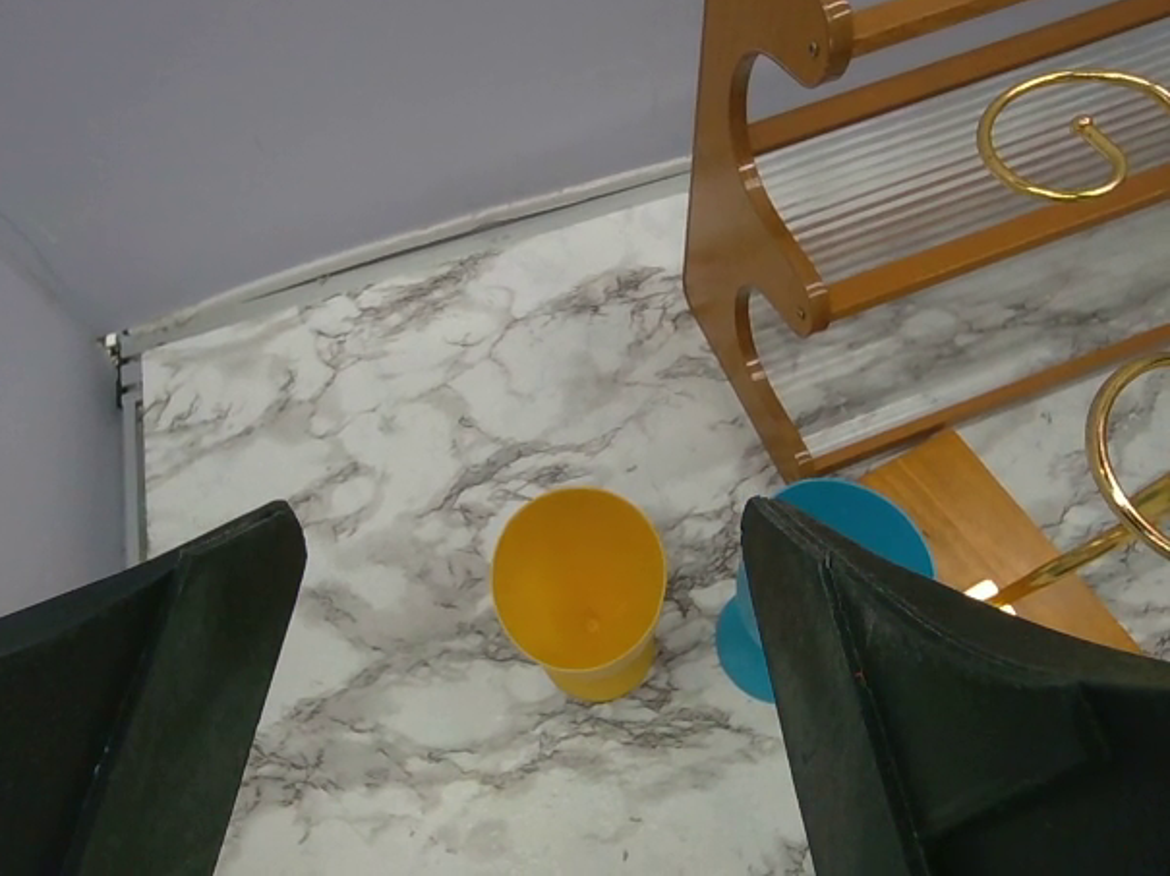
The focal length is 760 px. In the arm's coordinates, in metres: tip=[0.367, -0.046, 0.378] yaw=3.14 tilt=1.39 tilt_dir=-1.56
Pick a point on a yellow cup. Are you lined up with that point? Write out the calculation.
Yellow cup: pixel (579, 571)
Where the gripper would land if it went straight down: (599, 739)
Error right in the picture ~ -0.003 m
Error up in the picture ~ 0.068 m
Picture right, in the arm's axes = (cos(yaw), sin(yaw)) = (cos(3.14), sin(3.14)) = (-1.000, 0.002)
Picture up, in the arm's axes = (-sin(yaw), cos(yaw)) = (-0.002, -1.000)
Move = error right * picture right + error up * picture up = -0.003 * (-1.000, 0.002) + 0.068 * (-0.002, -1.000) = (0.003, -0.068) m
Target = tip + move = (0.367, -0.046) + (0.003, -0.068) = (0.370, -0.114) m
Distance to move = sqrt(0.003**2 + (-0.068)**2) = 0.068 m
Lined up (within 0.02 m)? 0.068 >= 0.02, so no
